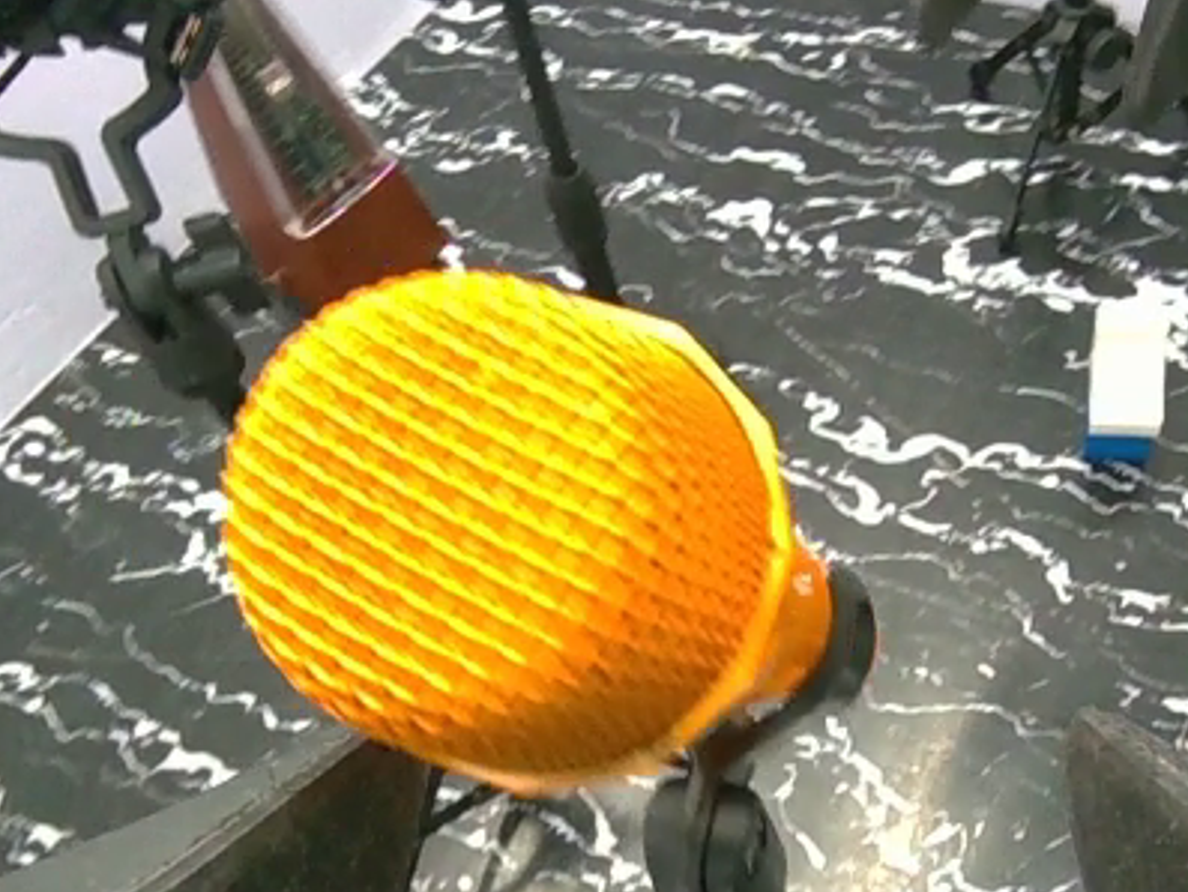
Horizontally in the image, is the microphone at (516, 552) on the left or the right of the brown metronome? right
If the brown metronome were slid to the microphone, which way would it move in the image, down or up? down
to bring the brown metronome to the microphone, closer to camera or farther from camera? closer
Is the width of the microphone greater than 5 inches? no
